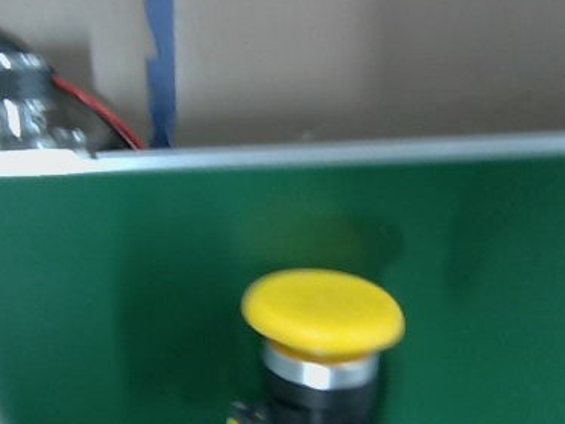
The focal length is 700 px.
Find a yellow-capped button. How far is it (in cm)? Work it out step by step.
Location: (325, 315)
Edge pixels: (243, 316), (403, 316)
Size in the image = 403 − 243 = 160 px
Physical size ≈ 4.1 cm
Distance = focal length × physical size ÷ size in the image = 700 × 4.1 ÷ 160 = 17.9 cm
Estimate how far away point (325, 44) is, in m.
0.25
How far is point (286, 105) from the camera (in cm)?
25.1
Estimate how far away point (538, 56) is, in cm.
25.3
